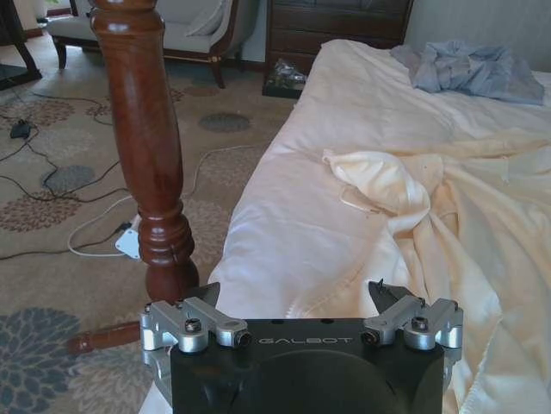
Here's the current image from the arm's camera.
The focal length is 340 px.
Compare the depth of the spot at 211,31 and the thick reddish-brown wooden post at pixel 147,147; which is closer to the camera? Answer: thick reddish-brown wooden post at pixel 147,147
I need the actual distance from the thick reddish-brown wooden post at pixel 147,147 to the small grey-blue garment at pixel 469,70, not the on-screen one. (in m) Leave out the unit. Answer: 0.969
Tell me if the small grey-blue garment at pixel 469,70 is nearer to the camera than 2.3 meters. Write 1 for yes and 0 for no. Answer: 1
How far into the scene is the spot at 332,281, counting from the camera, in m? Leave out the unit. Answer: 0.360
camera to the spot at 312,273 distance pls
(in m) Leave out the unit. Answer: 0.365
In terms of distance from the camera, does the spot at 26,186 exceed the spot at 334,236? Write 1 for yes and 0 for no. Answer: 1
